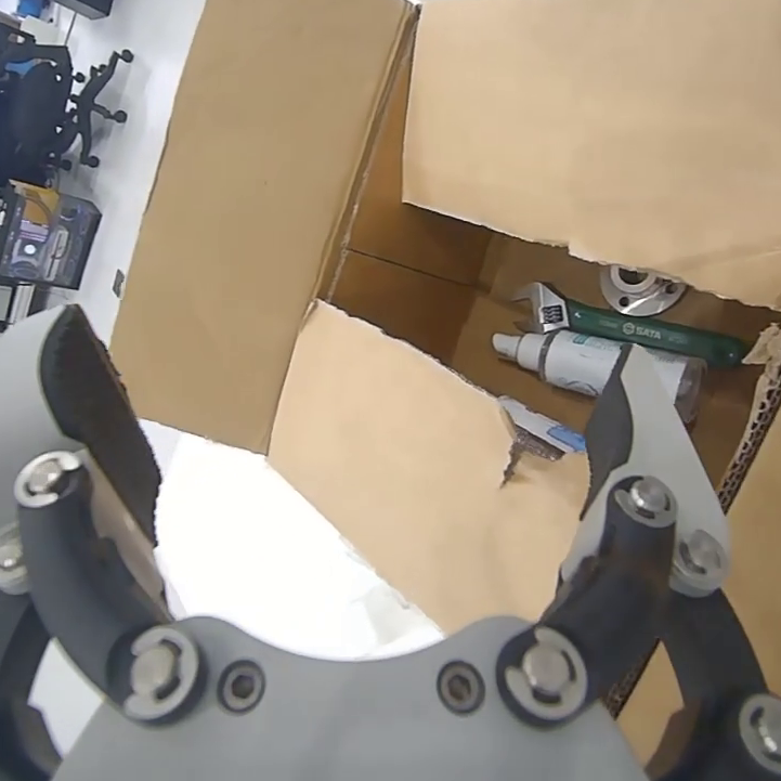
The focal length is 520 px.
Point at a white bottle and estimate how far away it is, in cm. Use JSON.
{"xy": [567, 356], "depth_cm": 35.9}
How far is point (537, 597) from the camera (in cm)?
22.0
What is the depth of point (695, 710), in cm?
6.8
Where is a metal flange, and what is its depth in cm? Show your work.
Location: (637, 287)
Endpoints: (600, 286), (678, 301)
Size in the image = sqrt((678 - 600)**2 + (301 - 286)**2) = 79 px
True size ~ 5.0 cm
Depth = focal length * true size / size in the image = 520 * 5.0 / 79 = 32.9 cm
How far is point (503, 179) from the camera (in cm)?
28.5
